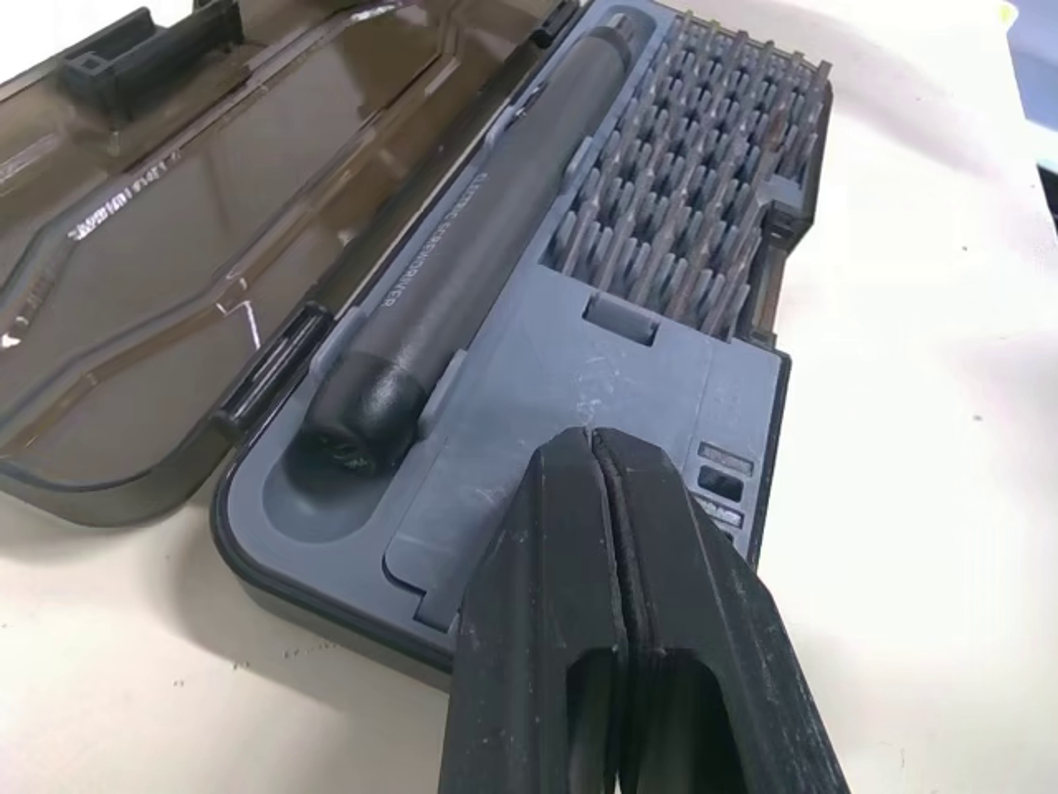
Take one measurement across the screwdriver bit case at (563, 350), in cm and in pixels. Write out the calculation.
True span ≈ 8.0 cm
Opposite edges: (409, 235), (766, 502)
Apparent span = sqrt((766 - 409)^2 + (502 - 235)^2) = 446 px
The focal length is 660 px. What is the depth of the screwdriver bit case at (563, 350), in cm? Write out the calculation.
Depth = focal length * true span / apparent span = 660 * 8.0 / 446 = 11.8 cm
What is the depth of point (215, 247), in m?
0.127
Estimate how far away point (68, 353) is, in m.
0.108
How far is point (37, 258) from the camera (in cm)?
11.8
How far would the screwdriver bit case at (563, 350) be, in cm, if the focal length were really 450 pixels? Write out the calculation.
Depth = focal length * true span / apparent span = 450 * 8.0 / 446 = 8.1 cm
